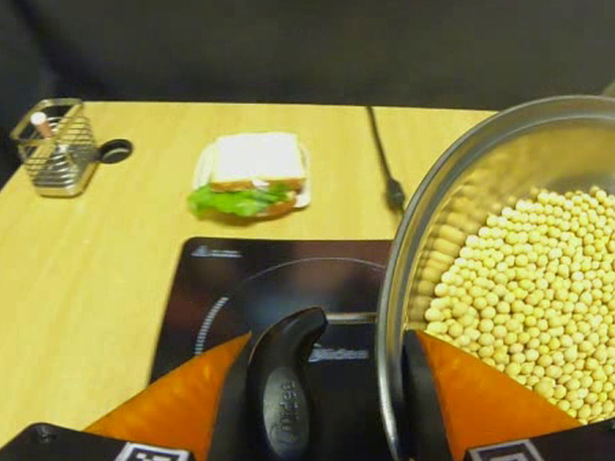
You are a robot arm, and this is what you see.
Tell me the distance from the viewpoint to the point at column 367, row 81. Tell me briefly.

Maybe 0.682 meters.

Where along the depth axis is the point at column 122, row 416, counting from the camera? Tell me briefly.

Maybe 0.096 meters.

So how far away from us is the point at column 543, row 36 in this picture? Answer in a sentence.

That's 0.580 meters.

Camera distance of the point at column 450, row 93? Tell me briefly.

Maybe 0.695 meters.

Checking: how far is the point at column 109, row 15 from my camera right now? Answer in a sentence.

It's 0.578 meters away.

